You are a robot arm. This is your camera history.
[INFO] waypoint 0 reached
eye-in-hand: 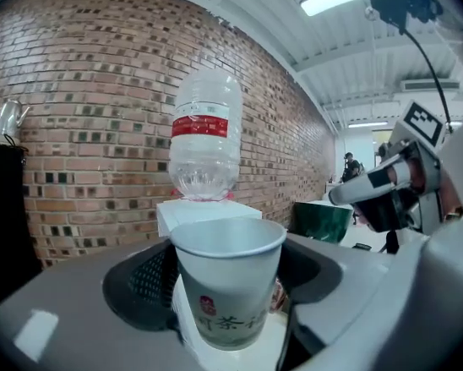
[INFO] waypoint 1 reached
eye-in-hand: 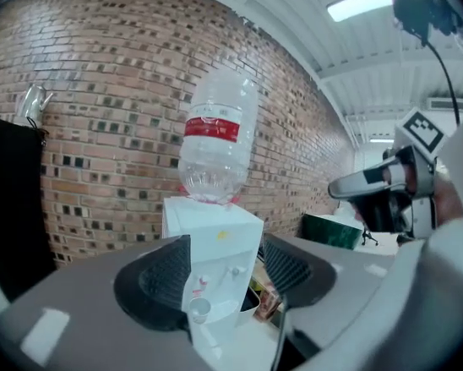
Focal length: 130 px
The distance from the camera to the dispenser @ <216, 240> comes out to 32.7 cm.
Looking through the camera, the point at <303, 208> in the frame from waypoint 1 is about 140.4 cm away.
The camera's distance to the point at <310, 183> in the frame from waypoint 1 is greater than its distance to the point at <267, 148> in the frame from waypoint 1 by 48.4 cm.
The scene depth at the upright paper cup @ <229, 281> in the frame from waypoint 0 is 5.7 cm.
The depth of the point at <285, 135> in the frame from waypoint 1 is 103.6 cm.
